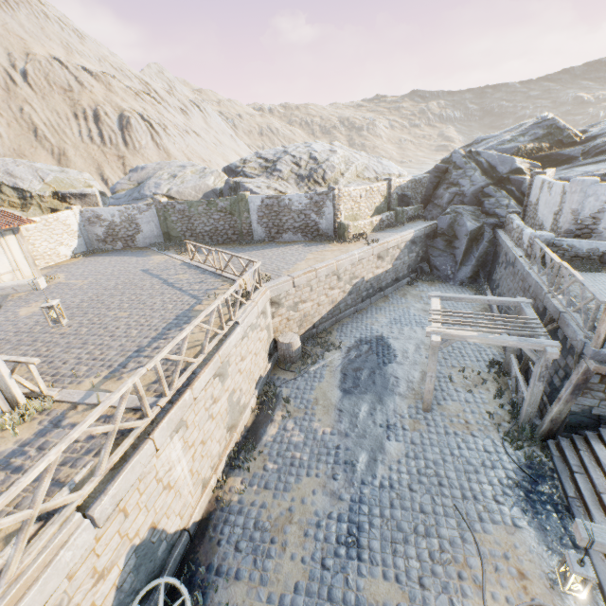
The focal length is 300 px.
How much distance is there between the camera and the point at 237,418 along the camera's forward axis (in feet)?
32.3

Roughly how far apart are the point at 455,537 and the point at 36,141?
54.6m

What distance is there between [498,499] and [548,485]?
1.44m

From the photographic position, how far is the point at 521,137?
926 inches

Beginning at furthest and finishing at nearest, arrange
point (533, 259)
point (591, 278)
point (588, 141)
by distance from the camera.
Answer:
1. point (588, 141)
2. point (533, 259)
3. point (591, 278)

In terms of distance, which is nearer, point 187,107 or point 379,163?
point 379,163

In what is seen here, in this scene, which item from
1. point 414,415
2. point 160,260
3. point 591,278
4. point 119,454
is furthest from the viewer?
point 160,260

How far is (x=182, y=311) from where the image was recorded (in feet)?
36.6

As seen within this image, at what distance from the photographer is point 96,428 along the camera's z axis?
489cm

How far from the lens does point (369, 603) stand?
19.3 ft

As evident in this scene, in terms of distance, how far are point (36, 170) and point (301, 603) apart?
2987 cm

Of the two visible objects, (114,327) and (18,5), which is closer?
(114,327)

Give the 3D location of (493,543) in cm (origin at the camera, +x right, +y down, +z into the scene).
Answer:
(417, 527, 662)

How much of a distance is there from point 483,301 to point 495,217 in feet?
37.7

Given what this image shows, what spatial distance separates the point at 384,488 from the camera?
26.0 feet

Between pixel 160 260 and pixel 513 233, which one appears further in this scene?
pixel 160 260

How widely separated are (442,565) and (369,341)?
886 cm

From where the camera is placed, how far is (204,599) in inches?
242

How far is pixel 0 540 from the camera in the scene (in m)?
4.35

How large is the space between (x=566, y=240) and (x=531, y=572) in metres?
11.7

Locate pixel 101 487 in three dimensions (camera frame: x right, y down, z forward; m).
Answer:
(-3.31, 3.03, 4.98)

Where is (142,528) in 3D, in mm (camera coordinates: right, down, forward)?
(-3052, 4294, 5762)

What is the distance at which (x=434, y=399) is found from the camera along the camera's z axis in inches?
420
